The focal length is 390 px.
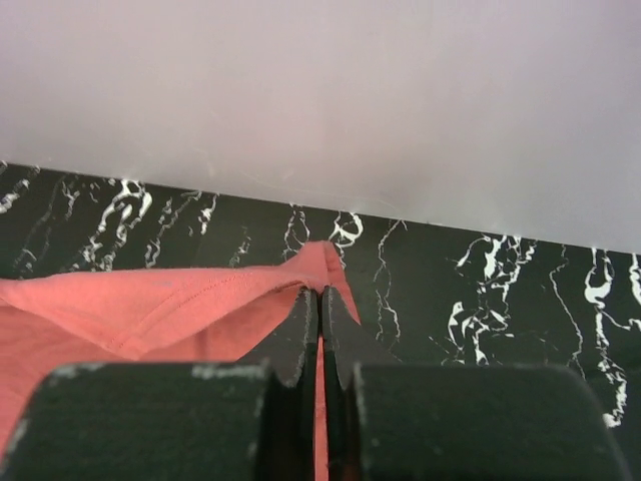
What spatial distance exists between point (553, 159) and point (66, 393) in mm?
294

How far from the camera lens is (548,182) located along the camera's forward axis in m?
0.281

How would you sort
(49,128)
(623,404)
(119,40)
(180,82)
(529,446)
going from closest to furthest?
1. (529,446)
2. (119,40)
3. (180,82)
4. (623,404)
5. (49,128)

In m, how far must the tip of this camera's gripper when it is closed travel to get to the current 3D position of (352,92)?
0.145

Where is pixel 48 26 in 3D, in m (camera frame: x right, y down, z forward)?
(-0.167, -0.132, 0.235)

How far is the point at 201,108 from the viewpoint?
0.278 meters

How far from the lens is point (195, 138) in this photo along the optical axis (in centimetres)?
31.1

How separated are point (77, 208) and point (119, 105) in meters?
0.141

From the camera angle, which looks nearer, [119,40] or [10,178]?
[119,40]

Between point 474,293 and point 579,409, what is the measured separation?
1.039ft

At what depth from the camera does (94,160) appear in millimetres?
370

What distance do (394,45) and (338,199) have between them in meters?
0.162

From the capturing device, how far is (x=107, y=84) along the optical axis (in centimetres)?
27.2

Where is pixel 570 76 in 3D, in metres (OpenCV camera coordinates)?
(0.128, -0.088, 0.202)

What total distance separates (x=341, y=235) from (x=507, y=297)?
0.151 m

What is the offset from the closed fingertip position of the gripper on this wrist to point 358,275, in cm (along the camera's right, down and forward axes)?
(3.1, 0.7, 19.1)

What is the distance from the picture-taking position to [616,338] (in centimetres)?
31.0

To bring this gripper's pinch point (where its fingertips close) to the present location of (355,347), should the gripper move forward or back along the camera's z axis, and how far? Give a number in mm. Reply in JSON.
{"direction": "back", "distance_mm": 60}

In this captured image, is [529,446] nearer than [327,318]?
Yes

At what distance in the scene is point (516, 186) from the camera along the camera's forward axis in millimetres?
292

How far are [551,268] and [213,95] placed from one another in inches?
12.04

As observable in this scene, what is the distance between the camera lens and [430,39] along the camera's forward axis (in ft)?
0.652

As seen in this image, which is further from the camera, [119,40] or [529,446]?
[119,40]

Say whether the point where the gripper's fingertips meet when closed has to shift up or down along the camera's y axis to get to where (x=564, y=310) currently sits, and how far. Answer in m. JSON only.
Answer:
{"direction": "down", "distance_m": 0.034}

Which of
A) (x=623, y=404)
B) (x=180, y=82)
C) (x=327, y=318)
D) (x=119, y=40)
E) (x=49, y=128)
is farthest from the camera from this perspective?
(x=49, y=128)

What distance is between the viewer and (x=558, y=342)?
310mm

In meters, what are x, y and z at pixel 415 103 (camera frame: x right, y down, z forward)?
(0.055, -0.086, 0.239)
